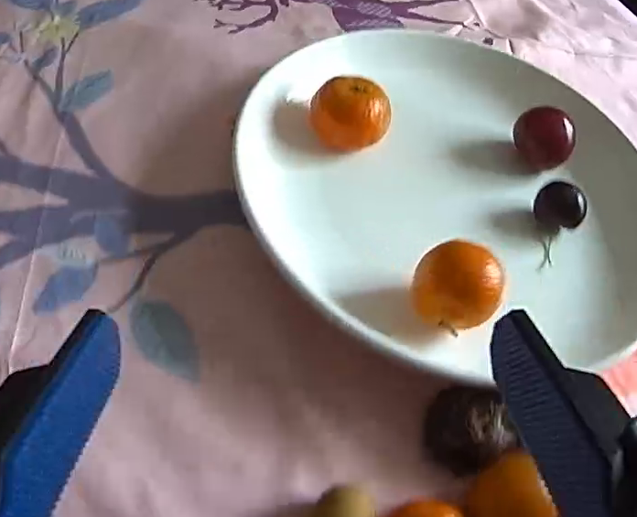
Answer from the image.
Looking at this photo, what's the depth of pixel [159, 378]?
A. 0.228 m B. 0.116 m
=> A
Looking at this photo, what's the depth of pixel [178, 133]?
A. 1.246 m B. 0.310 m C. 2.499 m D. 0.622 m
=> B
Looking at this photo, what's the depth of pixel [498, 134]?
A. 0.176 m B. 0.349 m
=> B
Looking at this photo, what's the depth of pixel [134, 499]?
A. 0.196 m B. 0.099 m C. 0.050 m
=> A
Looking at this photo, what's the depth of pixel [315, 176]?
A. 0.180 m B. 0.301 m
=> B
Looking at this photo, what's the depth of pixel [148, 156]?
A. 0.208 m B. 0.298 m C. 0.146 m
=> B
